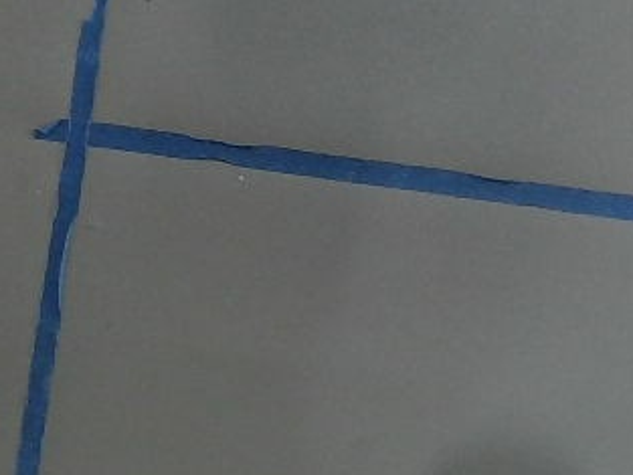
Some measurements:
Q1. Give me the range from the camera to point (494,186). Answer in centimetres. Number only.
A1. 37.8

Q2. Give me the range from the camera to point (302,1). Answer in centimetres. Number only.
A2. 38.7

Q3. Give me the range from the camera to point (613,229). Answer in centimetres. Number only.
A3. 37.5

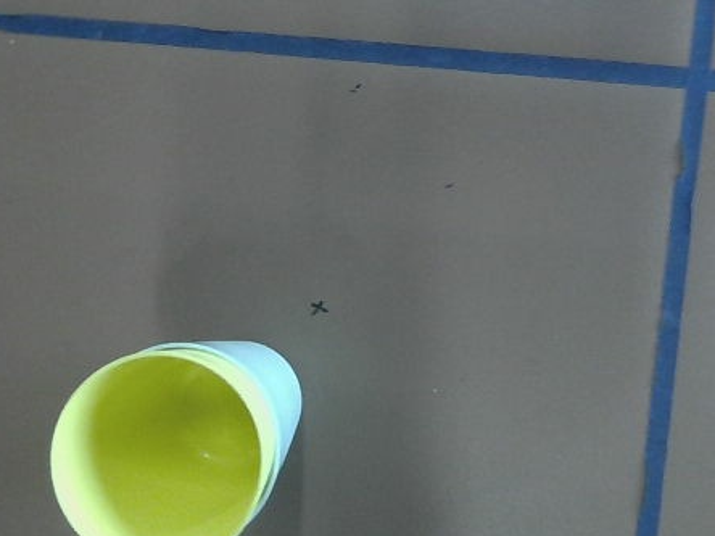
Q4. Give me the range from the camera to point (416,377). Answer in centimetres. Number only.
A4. 35.9

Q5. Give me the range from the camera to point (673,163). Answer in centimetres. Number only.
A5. 33.8

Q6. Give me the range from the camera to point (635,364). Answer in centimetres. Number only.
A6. 34.4

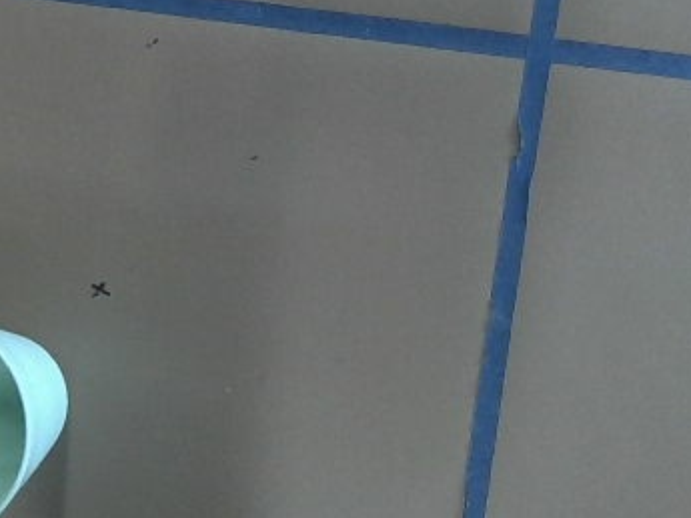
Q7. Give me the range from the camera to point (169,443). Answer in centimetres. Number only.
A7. 38.0

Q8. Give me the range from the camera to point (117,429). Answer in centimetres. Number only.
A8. 38.0

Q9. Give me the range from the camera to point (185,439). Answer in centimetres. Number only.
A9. 38.1

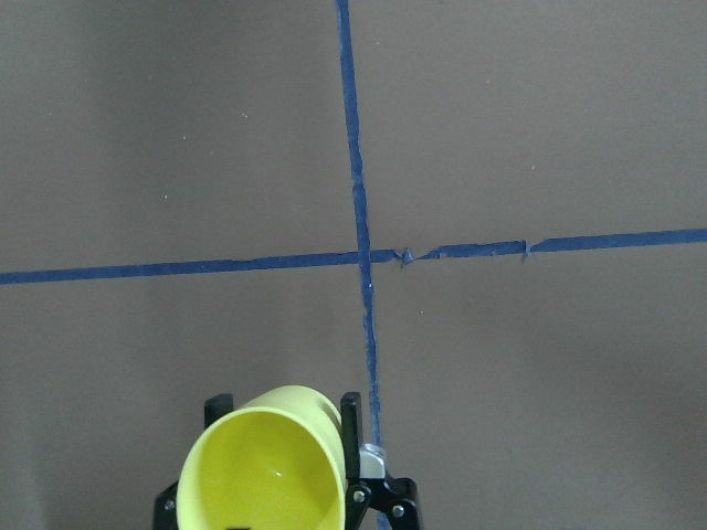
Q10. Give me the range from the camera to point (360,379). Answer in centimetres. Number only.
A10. 41.8

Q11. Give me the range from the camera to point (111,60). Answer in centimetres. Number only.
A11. 41.1

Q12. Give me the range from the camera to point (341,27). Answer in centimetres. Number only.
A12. 38.7

